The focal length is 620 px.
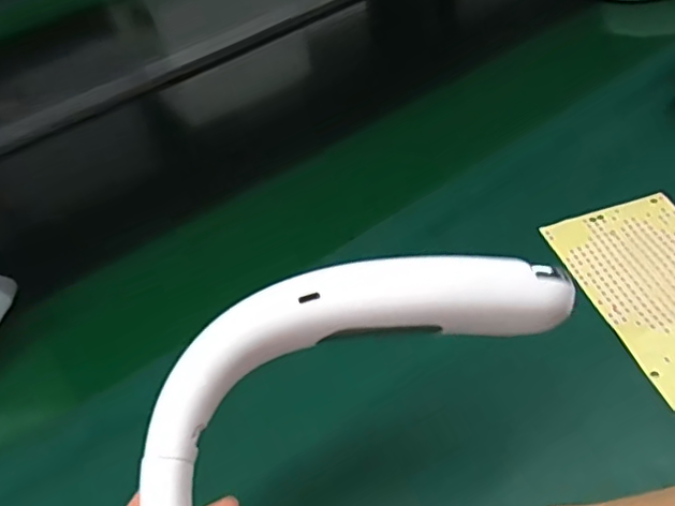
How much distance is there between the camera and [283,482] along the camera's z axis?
36.7 centimetres

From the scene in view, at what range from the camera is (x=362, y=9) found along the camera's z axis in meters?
1.97

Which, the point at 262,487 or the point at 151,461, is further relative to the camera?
the point at 262,487

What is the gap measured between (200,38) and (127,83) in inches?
9.26

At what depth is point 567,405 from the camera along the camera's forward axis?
408mm

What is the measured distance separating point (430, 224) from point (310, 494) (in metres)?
0.25

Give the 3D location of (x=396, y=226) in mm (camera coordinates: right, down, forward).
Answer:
(51, -21, 528)

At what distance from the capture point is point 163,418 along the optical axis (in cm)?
24.1

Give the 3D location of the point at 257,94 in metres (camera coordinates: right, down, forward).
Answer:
(-0.235, -0.468, 1.946)

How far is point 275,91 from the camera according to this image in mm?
1970

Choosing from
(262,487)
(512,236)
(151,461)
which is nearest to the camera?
(151,461)

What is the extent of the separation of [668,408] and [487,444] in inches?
4.72

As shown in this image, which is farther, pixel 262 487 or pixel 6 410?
pixel 6 410

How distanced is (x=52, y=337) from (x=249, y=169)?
56.76 inches

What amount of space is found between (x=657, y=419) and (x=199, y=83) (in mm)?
1671

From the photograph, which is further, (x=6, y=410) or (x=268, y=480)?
(x=6, y=410)

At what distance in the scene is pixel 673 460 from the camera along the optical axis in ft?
1.20

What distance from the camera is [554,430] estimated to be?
39.8cm

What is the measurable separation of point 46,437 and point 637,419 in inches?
18.11

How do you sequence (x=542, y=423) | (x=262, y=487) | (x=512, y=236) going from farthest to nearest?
(x=512, y=236), (x=542, y=423), (x=262, y=487)

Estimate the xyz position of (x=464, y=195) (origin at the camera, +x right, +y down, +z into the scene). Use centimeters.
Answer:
(10.5, -4.5, 51.1)

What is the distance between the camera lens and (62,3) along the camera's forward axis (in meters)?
1.28

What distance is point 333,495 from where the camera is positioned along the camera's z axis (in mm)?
369
